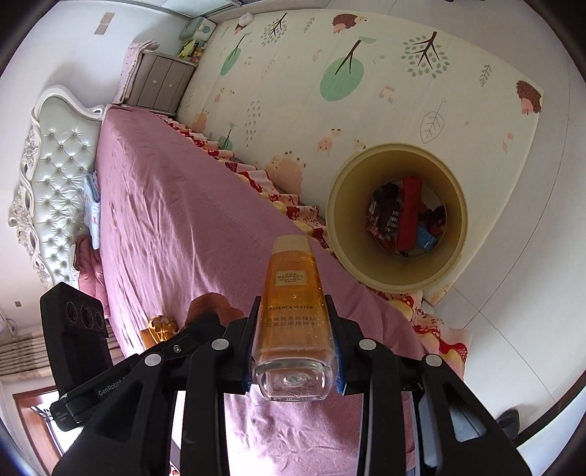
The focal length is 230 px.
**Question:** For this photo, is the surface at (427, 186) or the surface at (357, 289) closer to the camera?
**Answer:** the surface at (357, 289)

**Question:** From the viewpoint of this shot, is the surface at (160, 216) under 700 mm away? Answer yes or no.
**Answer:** yes

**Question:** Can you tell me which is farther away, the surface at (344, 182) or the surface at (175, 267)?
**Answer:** the surface at (344, 182)

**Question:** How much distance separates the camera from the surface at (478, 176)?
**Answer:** roughly 446 mm

